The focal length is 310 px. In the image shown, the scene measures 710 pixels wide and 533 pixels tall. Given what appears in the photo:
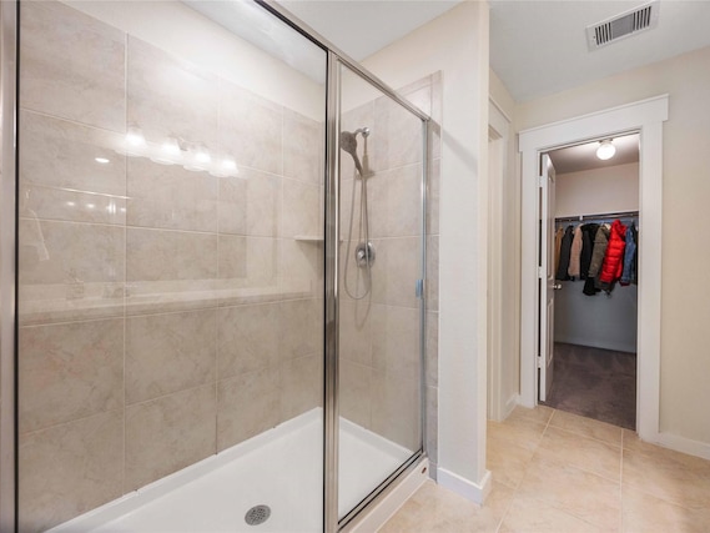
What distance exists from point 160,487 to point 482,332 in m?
1.58

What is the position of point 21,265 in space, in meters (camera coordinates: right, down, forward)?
(-0.98, 0.00, 0.94)

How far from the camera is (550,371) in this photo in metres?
2.70

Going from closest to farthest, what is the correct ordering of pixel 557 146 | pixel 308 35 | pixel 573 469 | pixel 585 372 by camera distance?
1. pixel 308 35
2. pixel 573 469
3. pixel 557 146
4. pixel 585 372

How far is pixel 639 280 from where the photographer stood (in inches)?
78.3

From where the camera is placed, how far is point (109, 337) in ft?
4.07

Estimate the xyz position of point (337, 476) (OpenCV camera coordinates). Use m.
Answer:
(-0.07, 0.82, 1.21)

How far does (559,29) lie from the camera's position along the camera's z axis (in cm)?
167

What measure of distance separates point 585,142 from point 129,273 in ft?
9.46

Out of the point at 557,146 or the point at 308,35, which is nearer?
the point at 308,35

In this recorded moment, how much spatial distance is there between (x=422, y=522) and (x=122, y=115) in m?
2.08

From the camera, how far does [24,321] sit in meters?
1.02

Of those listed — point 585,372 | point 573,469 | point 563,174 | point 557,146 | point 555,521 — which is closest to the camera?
point 555,521

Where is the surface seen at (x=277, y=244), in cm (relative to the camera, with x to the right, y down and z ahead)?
(-39, -11, 159)

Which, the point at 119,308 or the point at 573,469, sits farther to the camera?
the point at 573,469

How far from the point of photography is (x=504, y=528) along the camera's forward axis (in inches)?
50.9

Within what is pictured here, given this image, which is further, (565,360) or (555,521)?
(565,360)

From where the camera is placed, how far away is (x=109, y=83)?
3.95ft

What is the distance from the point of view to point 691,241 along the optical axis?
5.89ft

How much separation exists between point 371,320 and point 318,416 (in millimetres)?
476

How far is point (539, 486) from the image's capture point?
1.54 metres

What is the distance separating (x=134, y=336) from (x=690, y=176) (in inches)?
121

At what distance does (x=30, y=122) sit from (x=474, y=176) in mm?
1676
